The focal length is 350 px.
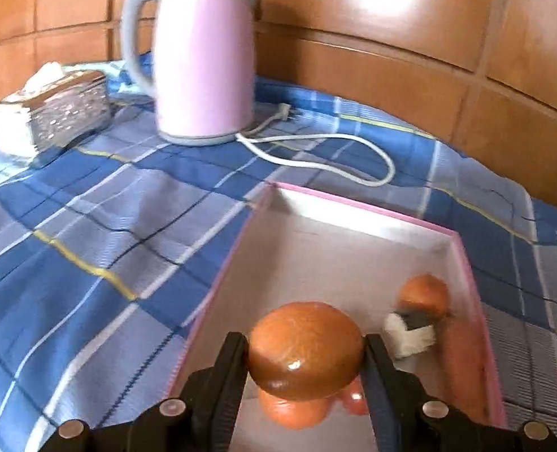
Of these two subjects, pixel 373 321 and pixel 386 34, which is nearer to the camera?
pixel 373 321

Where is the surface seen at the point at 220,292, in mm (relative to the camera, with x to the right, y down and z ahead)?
(-37, 41, 211)

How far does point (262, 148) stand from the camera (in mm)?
455

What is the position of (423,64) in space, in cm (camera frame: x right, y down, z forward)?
(22.2, -25.9, 47.0)

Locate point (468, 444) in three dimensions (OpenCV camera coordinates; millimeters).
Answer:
(41, 48, 56)

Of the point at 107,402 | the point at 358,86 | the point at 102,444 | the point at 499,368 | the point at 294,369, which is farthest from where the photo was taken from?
the point at 358,86

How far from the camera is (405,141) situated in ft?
1.659

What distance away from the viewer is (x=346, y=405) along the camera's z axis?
0.556ft

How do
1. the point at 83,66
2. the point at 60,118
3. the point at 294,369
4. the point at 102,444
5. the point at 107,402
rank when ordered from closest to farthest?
the point at 102,444 → the point at 294,369 → the point at 107,402 → the point at 60,118 → the point at 83,66

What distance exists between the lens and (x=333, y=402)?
0.163m

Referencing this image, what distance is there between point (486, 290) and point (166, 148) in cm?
41.3

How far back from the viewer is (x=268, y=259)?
27.5 centimetres

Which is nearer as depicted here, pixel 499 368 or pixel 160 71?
pixel 499 368

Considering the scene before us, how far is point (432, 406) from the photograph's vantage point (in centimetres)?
7.1

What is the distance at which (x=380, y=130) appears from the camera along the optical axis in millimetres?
521

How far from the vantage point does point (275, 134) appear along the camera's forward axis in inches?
19.47

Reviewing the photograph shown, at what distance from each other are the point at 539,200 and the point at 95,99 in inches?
28.94

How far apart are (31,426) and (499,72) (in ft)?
2.187

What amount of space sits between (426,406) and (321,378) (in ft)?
0.113

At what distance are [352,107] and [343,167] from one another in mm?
156

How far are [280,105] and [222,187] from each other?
0.850ft

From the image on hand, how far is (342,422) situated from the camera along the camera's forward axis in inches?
6.74

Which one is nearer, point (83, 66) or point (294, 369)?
point (294, 369)
